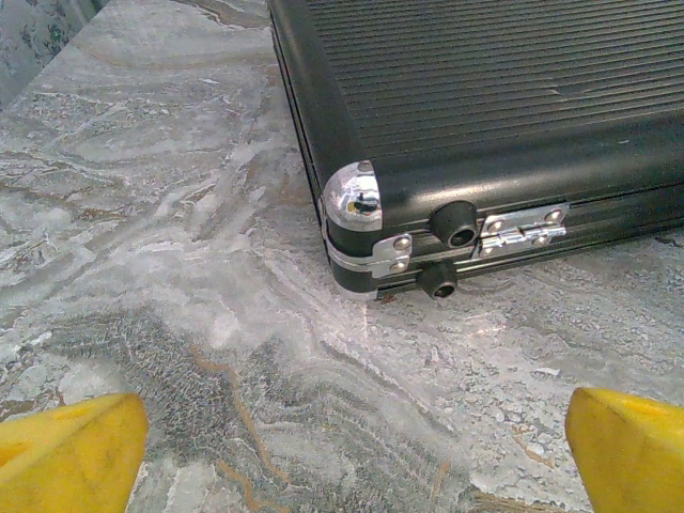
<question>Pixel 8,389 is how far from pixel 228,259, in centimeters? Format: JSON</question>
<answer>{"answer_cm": 9.4}</answer>
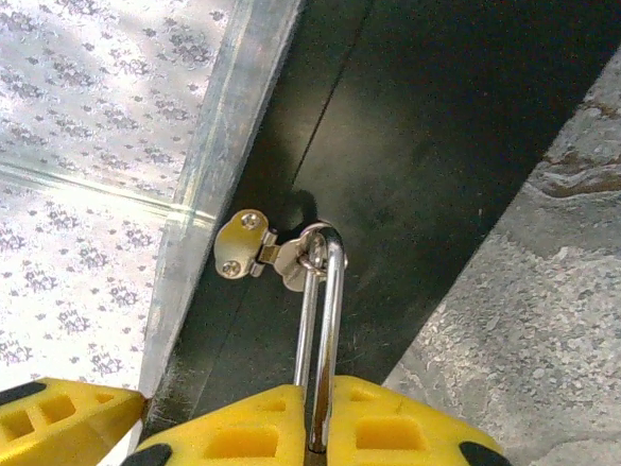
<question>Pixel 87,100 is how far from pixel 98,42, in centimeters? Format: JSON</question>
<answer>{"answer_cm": 11.1}</answer>
